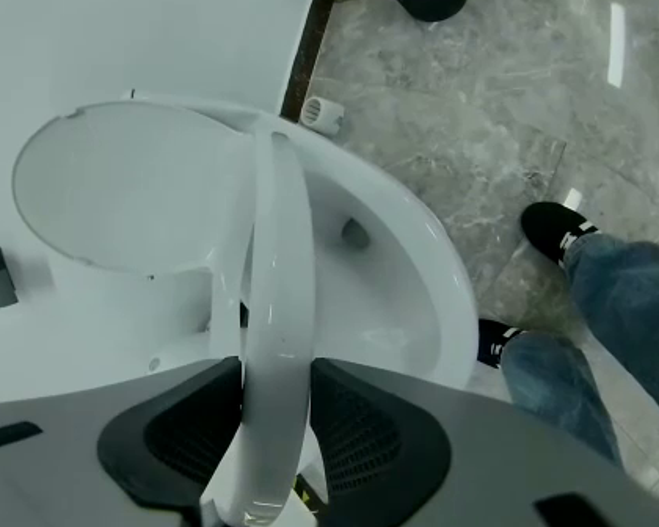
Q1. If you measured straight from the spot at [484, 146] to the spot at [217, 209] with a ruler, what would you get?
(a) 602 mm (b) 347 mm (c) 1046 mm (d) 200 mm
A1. a

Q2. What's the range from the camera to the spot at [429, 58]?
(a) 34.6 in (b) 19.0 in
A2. b

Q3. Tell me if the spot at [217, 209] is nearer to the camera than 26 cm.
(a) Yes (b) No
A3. b

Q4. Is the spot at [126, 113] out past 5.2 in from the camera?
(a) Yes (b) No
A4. a

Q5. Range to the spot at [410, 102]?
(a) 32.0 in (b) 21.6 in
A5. b

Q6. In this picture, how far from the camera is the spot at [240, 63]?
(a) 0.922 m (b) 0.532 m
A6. b

